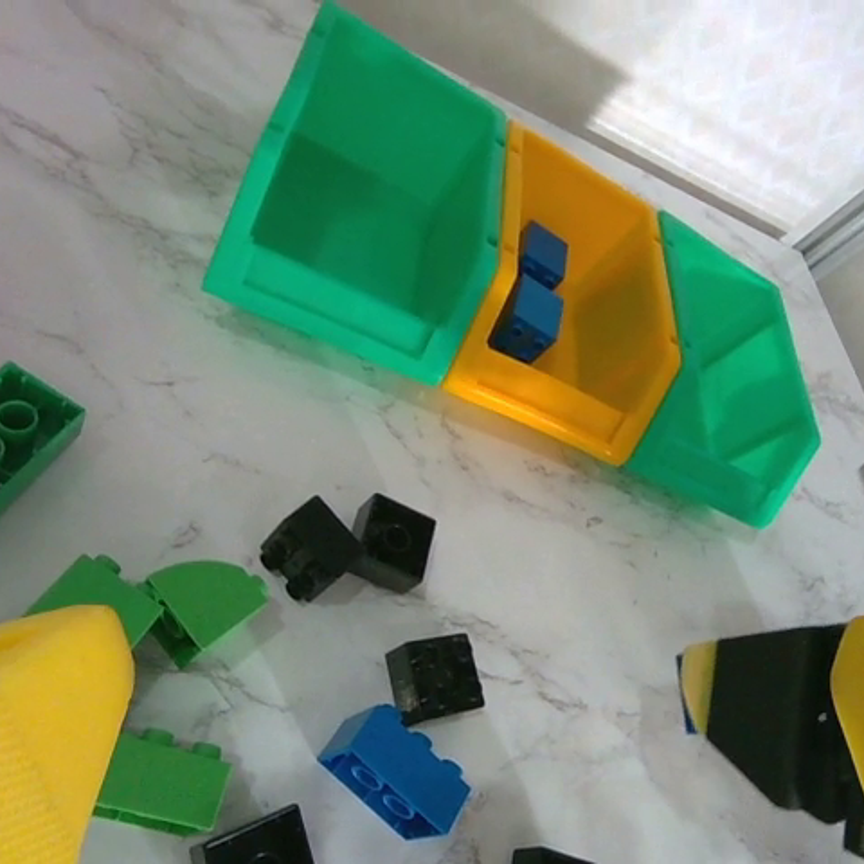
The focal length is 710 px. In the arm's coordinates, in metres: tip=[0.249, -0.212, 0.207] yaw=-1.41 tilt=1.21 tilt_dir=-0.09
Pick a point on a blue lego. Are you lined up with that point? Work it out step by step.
Blue lego: at (384, 771)
Going straight down, the gripper lands at: (175, 793)
Gap right in the image ≈ 0.068 m
Gap up in the image ≈ 0.013 m
Image right, in the arm's axes = (cos(yaw), sin(yaw)) = (cos(-1.41), sin(-1.41)) = (0.160, -0.987)
Image up, in the arm's axes = (-sin(yaw), cos(yaw)) = (0.987, 0.160)
Move = gap right × image right + gap up × image up = 0.068 × (0.160, -0.987) + 0.013 × (0.987, 0.160) = (0.024, -0.065) m
Target = tip + move = (0.249, -0.212) + (0.024, -0.065) = (0.273, -0.277) m
Length of the move = √(0.024² + (-0.065)²) = 0.069 m
Lined up (within 0.02 m)? 0.069 ≥ 0.02, so no
